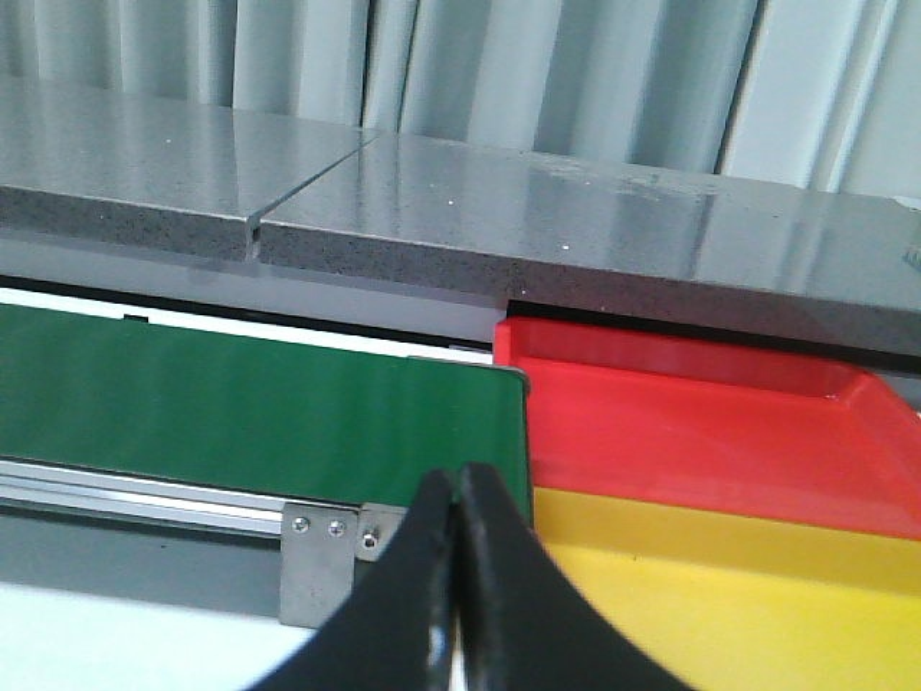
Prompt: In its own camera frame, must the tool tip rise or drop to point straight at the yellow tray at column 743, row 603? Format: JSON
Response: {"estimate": "down"}

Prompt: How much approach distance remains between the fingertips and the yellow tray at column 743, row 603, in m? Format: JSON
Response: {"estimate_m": 0.205}

